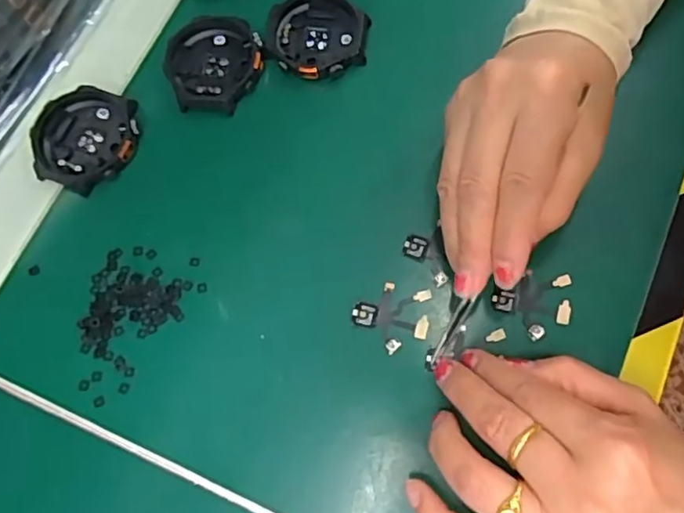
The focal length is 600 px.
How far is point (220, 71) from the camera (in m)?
0.311
